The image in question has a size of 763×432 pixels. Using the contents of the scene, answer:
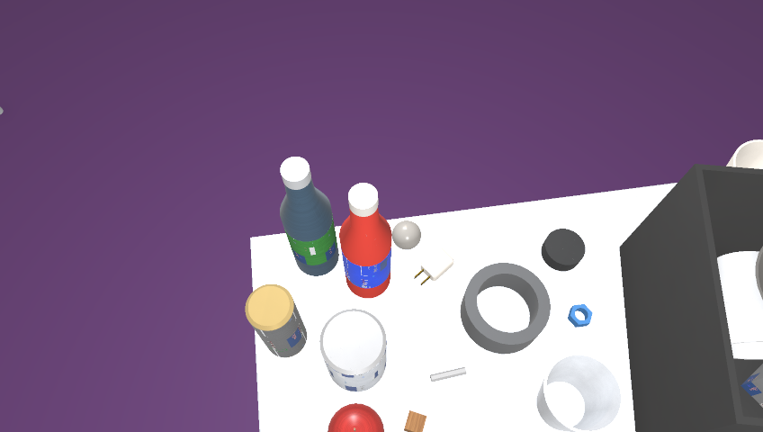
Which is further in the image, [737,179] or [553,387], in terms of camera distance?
[553,387]

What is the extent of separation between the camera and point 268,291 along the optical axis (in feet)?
2.120

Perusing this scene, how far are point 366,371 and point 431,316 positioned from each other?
0.163 metres

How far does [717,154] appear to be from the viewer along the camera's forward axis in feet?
6.213

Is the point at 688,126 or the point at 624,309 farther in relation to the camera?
the point at 688,126

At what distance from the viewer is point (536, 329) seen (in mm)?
714

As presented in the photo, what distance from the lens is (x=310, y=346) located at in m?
0.753

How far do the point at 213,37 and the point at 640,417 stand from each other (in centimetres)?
190.2

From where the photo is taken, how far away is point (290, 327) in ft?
2.144

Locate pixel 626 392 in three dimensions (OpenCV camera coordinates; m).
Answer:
(0.303, 0.218, 0.727)

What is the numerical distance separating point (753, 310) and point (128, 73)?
199.7cm

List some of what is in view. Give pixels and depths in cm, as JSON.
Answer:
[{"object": "bottle", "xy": [308, 220], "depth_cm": 65.9}, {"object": "ball", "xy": [406, 235], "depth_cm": 78.1}]

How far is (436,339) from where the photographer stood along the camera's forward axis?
2.484 ft

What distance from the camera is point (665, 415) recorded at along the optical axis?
0.634 meters

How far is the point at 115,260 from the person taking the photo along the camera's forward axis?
1734 millimetres

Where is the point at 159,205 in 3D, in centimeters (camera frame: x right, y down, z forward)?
(-68.3, -3.2, 181.4)

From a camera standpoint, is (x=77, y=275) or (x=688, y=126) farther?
(x=688, y=126)

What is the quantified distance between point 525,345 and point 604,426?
0.132m
